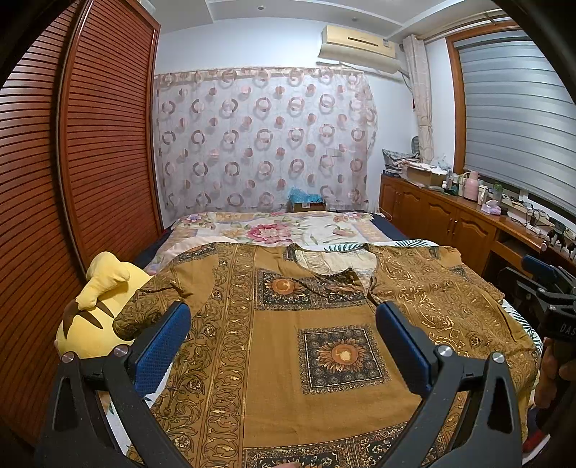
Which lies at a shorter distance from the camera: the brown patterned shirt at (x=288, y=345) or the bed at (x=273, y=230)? brown patterned shirt
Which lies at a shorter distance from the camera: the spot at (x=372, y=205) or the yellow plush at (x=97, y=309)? yellow plush at (x=97, y=309)
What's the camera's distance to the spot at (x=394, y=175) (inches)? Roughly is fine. 79
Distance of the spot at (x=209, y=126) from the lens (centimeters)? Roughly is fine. 183
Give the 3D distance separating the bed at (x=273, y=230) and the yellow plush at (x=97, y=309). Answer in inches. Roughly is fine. 40
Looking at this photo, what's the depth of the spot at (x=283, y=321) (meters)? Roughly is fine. 0.29
